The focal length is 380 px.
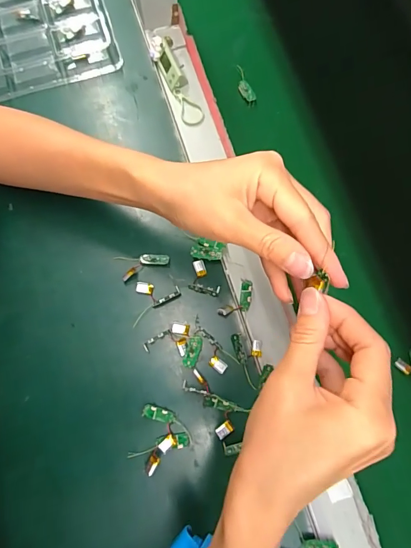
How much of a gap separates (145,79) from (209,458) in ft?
1.271

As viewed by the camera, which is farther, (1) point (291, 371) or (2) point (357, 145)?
(2) point (357, 145)

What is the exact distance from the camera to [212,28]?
0.466 meters

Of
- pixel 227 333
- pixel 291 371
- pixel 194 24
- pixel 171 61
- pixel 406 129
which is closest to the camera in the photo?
pixel 291 371

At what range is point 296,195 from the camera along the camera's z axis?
0.745 feet

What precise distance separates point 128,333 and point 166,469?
4.76 inches

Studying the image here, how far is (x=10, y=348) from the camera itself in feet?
1.150

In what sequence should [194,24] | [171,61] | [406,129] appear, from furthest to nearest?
1. [406,129]
2. [194,24]
3. [171,61]

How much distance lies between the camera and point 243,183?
0.762 ft

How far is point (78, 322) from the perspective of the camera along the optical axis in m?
0.357

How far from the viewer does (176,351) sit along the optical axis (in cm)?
35.1

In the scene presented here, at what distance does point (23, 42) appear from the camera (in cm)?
41.9

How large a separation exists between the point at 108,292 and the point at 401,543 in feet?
1.202

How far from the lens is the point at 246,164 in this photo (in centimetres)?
23.5

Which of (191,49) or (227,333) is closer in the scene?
(227,333)

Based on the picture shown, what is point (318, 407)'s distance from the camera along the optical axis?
199 millimetres

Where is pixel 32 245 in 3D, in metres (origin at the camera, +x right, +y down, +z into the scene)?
(-0.167, -0.028, 0.371)

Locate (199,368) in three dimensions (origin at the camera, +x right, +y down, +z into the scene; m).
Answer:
(-0.006, 0.086, 0.347)

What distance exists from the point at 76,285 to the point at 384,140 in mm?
534

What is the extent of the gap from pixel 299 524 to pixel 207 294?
210mm

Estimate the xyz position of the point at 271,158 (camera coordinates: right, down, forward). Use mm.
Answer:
(40, -70, 233)

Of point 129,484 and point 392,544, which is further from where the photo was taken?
point 392,544

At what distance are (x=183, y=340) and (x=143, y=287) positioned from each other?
63 millimetres
